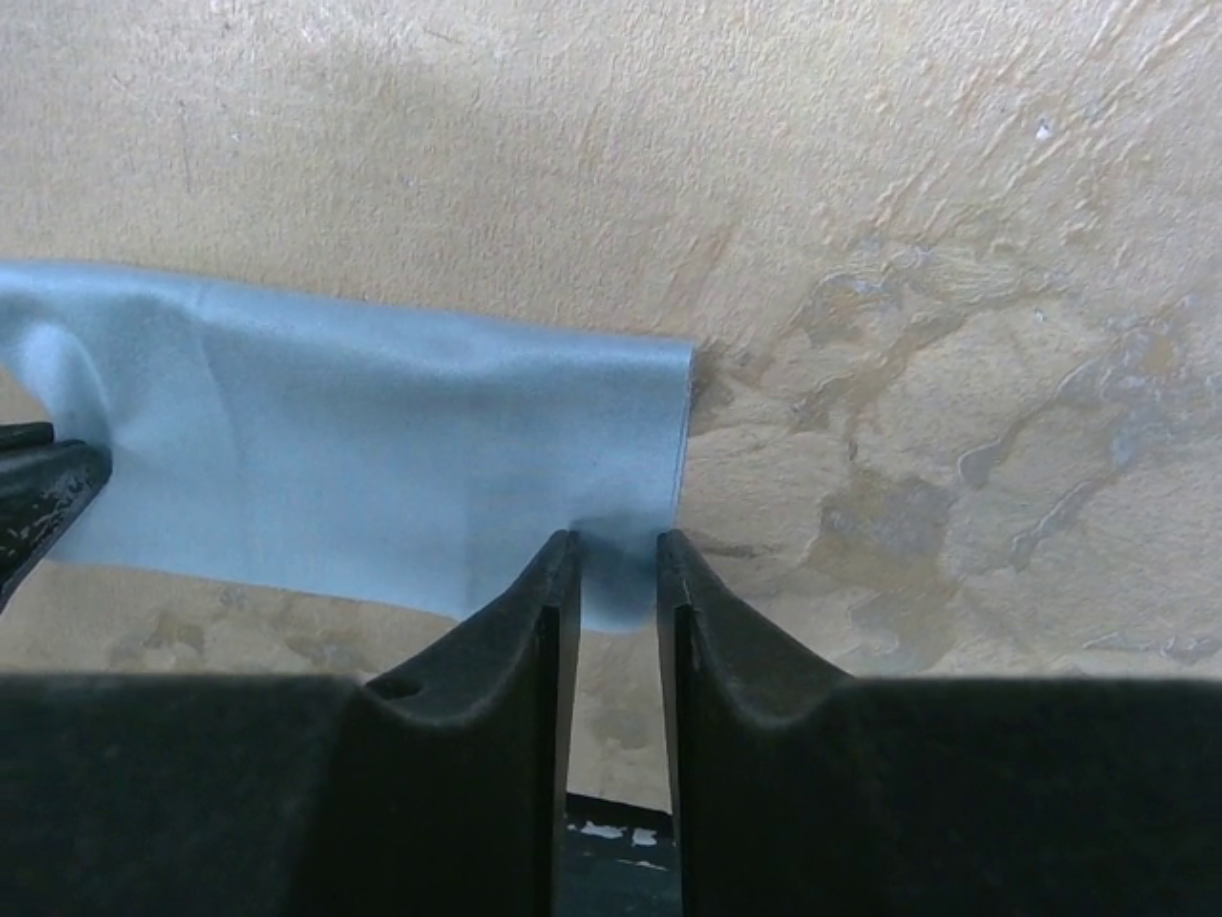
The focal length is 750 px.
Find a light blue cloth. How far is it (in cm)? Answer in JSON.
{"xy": [312, 444], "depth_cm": 14.9}
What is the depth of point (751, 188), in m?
0.124
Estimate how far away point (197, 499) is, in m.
0.158
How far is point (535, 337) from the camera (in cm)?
13.6
